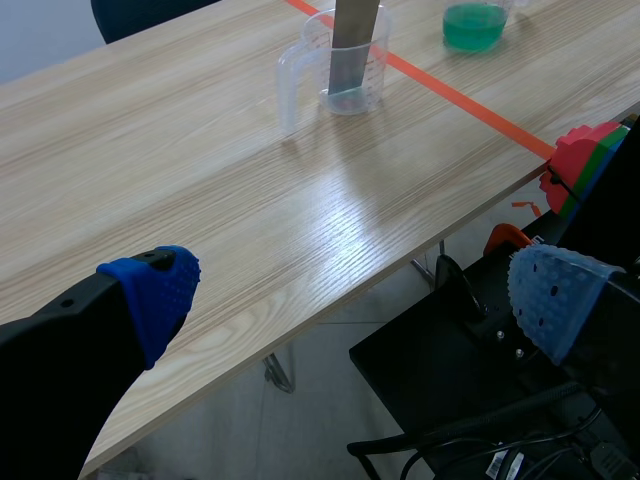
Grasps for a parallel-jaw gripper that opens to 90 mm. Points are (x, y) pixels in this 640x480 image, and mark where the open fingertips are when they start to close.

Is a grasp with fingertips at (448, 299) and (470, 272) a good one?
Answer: Yes

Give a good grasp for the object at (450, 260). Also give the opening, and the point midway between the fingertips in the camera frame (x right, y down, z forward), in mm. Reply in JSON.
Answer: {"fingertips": [[442, 292], [473, 277]], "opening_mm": 49, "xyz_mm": [187, 50, 543]}

